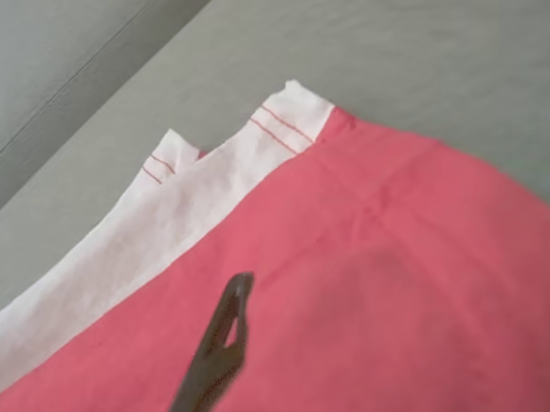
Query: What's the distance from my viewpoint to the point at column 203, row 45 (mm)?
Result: 229 mm
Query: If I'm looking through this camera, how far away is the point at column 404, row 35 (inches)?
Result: 6.0 in
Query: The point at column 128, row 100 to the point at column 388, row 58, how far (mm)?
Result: 143 mm
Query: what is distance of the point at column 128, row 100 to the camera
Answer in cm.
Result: 24.1 cm
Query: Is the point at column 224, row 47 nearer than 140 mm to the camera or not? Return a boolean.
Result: false
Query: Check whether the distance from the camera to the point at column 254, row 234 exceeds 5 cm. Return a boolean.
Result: true
